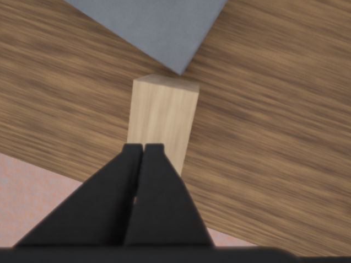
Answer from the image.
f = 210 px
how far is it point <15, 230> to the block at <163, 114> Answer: 141.6 centimetres
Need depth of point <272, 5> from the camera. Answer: 12.0 centimetres
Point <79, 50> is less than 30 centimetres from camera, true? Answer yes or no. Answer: yes
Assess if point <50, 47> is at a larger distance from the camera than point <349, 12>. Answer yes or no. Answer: yes
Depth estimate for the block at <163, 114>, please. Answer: 10.6 centimetres
